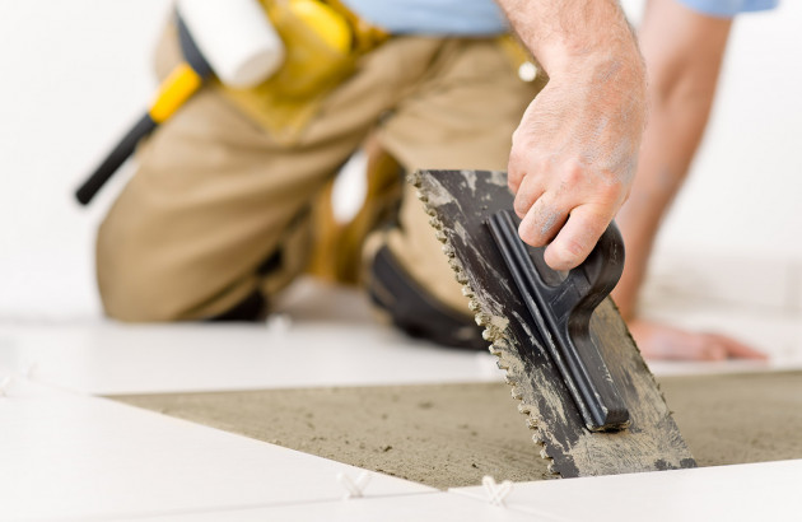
**Question:** Distance of the black knee pad seen at (x=419, y=307) relative to the khaki work pants seen at (x=269, y=183)? Use a full sentence.
**Answer:** A straight line from the khaki work pants seen at (x=269, y=183) to the black knee pad seen at (x=419, y=307) would be 0.8 feet long.

**Question:** Distance of the point at (x=199, y=178) relative to the notched trowel seen at (x=554, y=334)? Use a full sentence.
**Answer:** A straight line from the notched trowel seen at (x=554, y=334) to the point at (x=199, y=178) would be 3.0 feet long.

**Question:** Distance of the point at (x=219, y=176) relative to the black rubber grip seen at (x=570, y=315)? Use a full sentence.
**Answer:** A straight line from the black rubber grip seen at (x=570, y=315) to the point at (x=219, y=176) would be 3.0 feet long.

**Question:** Distance of the point at (x=542, y=225) relative to the point at (x=486, y=33)? Use a full sentence.
**Answer:** A straight line from the point at (x=486, y=33) to the point at (x=542, y=225) would be 2.8 feet long.

